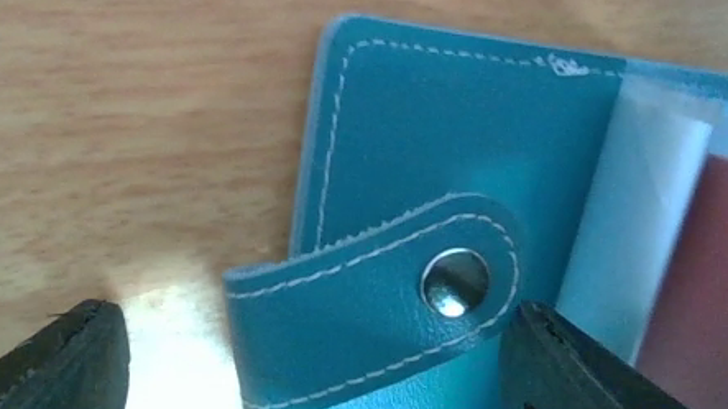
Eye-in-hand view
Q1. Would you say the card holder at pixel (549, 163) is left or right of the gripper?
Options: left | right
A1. right

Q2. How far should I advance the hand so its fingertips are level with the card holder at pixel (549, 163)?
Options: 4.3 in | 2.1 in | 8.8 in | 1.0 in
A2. 1.0 in

